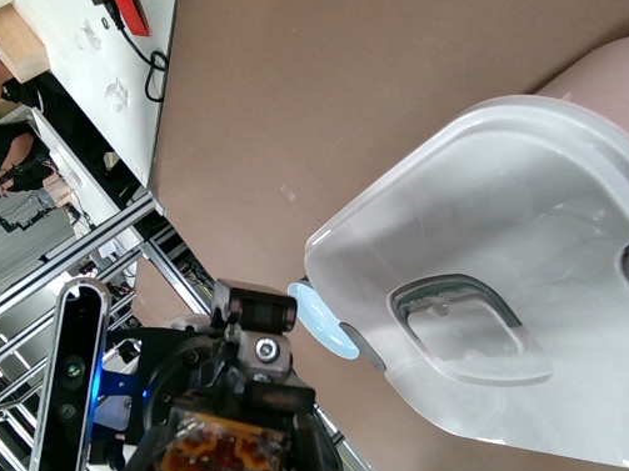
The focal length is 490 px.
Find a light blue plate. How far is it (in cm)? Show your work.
Position in the image: (317, 317)
Endpoints: (290, 284), (351, 359)
Size in pixels = sqrt((351 - 290)^2 + (359 - 284)^2) = 97 px
Real size ≈ 18.3 cm
Depth = focal length * real size / size in pixels = 490 * 18.3 / 97 = 92.4 cm
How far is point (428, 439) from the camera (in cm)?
92.4
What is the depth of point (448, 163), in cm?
25.4
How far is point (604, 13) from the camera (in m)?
0.289
